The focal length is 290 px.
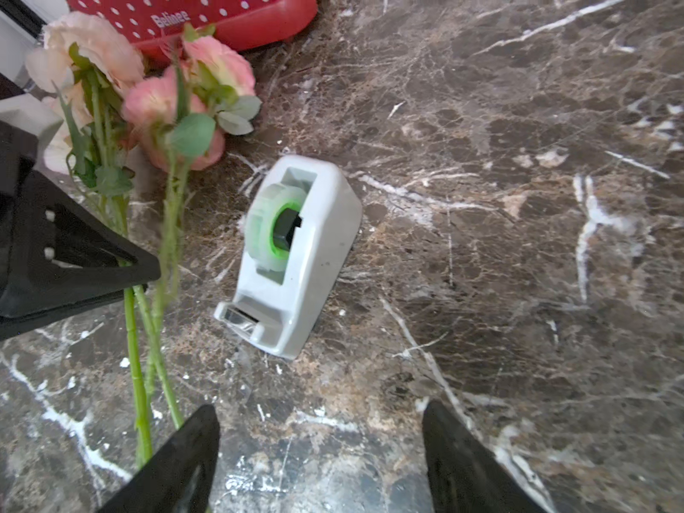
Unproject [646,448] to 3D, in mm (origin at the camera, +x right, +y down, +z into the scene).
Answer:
(136, 80, 141)

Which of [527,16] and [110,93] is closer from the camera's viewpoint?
[110,93]

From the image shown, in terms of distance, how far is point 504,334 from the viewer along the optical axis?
0.549 ft

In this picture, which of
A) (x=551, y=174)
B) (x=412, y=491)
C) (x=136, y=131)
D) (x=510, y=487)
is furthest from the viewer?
(x=136, y=131)

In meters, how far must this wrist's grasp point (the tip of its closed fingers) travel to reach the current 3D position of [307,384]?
0.097

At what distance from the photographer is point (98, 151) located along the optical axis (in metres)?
0.191

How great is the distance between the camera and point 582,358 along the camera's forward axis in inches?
6.13

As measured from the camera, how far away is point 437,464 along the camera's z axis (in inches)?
3.44

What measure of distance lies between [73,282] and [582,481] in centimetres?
25.4

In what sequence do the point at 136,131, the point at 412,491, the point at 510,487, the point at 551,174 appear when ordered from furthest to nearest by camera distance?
the point at 136,131 > the point at 551,174 > the point at 412,491 > the point at 510,487

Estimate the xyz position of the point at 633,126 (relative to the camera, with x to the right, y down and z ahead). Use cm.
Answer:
(17.0, -7.1, 18.2)

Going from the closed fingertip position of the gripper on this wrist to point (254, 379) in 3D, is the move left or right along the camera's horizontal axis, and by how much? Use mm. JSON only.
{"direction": "left", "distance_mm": 55}

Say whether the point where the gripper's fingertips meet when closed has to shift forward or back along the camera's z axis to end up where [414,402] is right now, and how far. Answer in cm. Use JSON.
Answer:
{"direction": "forward", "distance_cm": 7.3}

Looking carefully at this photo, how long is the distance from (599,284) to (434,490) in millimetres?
140

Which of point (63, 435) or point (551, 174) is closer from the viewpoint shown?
point (551, 174)

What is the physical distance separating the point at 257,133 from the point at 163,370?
0.202 metres

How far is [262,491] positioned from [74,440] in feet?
0.589

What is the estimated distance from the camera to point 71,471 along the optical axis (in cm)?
21.3

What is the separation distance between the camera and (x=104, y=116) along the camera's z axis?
196 mm

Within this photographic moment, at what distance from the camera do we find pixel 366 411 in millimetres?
173

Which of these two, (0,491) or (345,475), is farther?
(0,491)

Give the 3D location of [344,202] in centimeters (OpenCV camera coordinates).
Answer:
(0.1, -3.2, 18.0)

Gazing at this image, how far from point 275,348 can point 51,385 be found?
9.75 inches

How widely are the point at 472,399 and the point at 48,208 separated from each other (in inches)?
9.29

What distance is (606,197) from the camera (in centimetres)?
17.4

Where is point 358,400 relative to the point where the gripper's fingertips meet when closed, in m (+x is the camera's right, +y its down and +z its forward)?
(0.017, 0.031, 0.081)

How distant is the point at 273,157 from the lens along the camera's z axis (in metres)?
0.252
